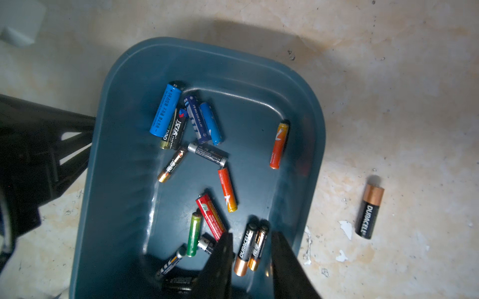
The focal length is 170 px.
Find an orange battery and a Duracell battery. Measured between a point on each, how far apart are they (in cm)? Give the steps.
Orange battery: at (223, 173), depth ≈ 17.2 cm
Duracell battery: at (373, 192), depth ≈ 15.8 cm
Difference in the image plane ≈ 14.3 cm
Depth difference = 17.2 - 15.8 = 1.4 cm
Distance = √(difference in the image plane² + depth difference²) = √(14.3² + 1.4²) = 14.4 cm
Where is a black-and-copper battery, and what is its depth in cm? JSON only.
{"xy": [240, 269], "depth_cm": 17.4}
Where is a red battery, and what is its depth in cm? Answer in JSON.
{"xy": [203, 201], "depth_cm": 17.2}
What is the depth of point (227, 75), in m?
0.144
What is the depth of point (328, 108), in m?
0.169
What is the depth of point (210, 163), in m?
0.181
